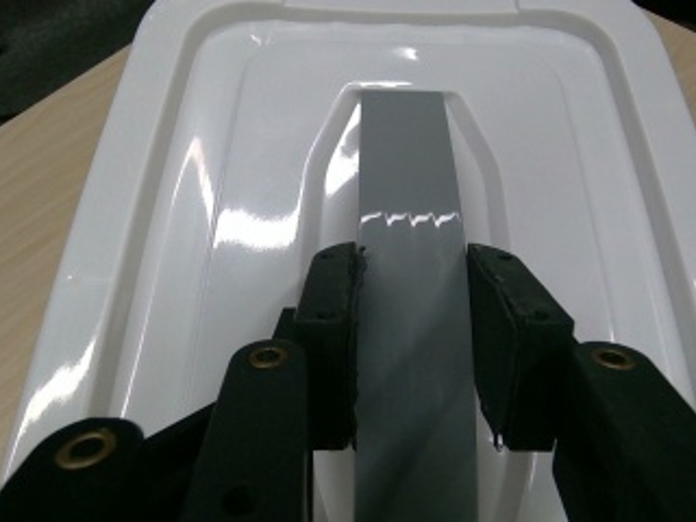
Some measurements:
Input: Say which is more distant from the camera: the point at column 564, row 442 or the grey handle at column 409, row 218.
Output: the grey handle at column 409, row 218
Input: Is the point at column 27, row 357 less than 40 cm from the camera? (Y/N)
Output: Y
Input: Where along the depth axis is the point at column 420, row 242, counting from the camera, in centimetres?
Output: 10.1 cm
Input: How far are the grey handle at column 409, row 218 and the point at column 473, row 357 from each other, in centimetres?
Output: 3.3 cm
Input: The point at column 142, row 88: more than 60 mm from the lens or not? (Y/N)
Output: Y
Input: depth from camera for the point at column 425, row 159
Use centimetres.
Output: 11.5 cm
